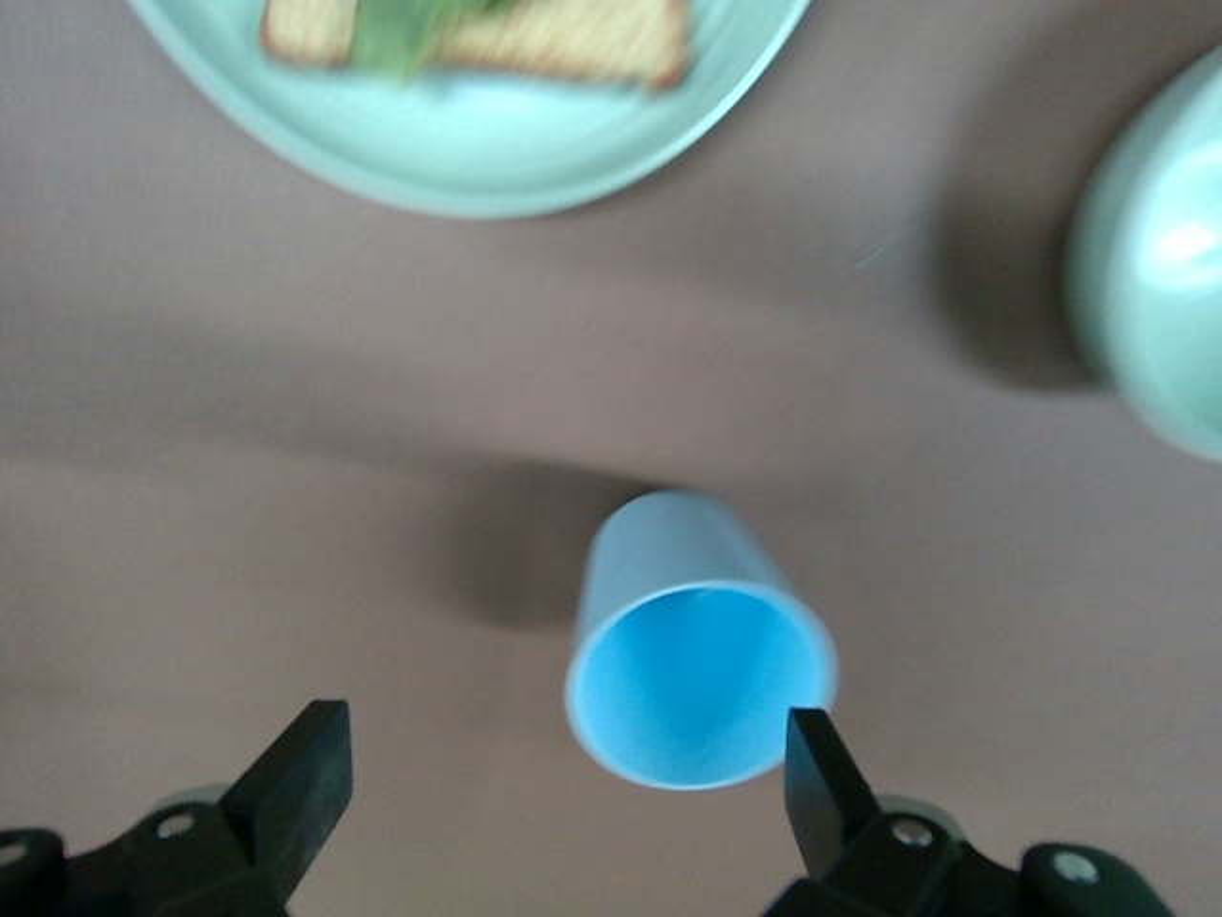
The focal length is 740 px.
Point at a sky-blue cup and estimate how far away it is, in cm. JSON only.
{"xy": [697, 650], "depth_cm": 28.2}
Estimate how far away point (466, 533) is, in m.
0.287
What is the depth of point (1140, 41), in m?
0.234
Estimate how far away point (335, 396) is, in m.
0.262
